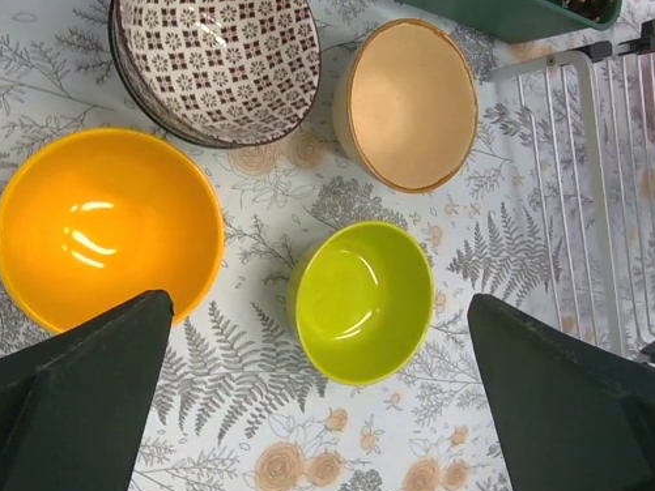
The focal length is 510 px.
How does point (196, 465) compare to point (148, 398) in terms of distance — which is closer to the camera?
point (148, 398)

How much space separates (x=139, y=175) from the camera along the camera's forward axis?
285 mm

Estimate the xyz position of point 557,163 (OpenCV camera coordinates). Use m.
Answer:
(0.230, -0.082, 0.511)

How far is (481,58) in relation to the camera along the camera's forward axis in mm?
451

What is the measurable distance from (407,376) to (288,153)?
21.4 cm

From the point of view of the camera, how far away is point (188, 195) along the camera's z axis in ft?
0.937

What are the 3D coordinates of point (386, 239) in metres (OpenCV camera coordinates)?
(0.042, -0.004, 0.369)

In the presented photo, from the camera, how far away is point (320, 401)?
0.396 m

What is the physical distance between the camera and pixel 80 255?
0.283 m

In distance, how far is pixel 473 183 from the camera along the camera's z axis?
18.03 inches

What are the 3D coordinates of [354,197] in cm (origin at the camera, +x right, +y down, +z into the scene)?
(2.1, -3.7, 39.7)

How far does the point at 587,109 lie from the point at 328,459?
339 millimetres

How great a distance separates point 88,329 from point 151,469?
269mm

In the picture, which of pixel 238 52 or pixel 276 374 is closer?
pixel 238 52

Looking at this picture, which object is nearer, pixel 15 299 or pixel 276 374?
pixel 15 299

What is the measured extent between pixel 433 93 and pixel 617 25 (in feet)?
1.020

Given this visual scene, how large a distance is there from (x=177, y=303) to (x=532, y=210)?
0.362 meters

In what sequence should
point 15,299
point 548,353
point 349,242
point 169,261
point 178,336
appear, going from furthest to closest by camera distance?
point 349,242 → point 178,336 → point 169,261 → point 15,299 → point 548,353

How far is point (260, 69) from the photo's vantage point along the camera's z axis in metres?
0.312

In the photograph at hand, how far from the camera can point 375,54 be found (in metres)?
0.359

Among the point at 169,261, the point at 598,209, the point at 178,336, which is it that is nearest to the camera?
the point at 169,261

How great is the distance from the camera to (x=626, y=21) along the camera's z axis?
0.553m

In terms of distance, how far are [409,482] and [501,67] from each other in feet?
1.213
